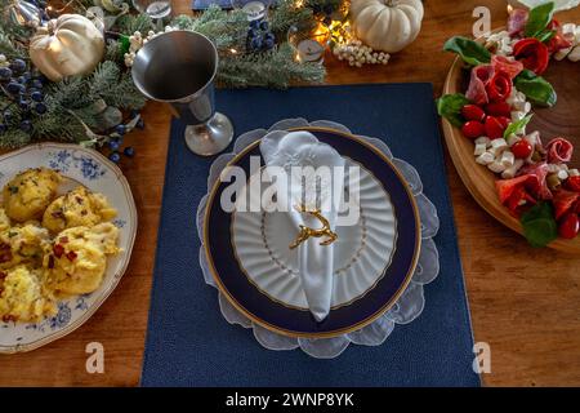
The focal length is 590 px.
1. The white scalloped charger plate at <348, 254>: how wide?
19.1 cm
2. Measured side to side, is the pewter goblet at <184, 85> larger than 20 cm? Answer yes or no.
No
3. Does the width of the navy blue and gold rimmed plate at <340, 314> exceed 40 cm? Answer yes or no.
No
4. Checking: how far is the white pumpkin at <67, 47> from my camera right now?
76.9 cm
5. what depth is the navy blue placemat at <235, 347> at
69.9 cm
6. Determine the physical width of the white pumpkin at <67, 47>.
9.9 cm
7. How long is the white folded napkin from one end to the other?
22.6 cm
